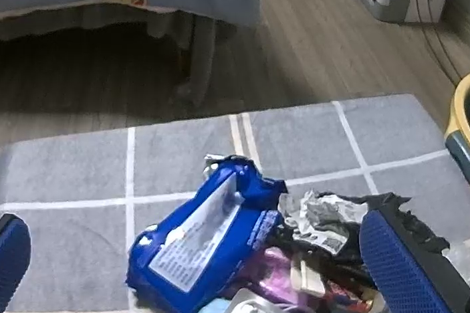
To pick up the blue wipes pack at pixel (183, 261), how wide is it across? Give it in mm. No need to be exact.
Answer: Roughly 69 mm.
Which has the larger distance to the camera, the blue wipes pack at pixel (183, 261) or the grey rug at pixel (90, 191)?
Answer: The grey rug is deeper.
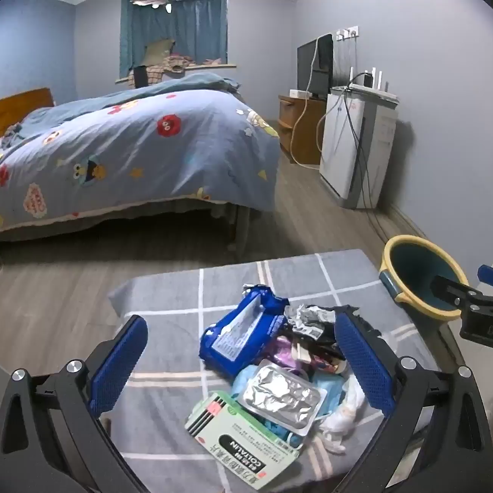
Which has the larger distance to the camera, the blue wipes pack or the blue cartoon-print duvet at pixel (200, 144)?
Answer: The blue cartoon-print duvet is deeper.
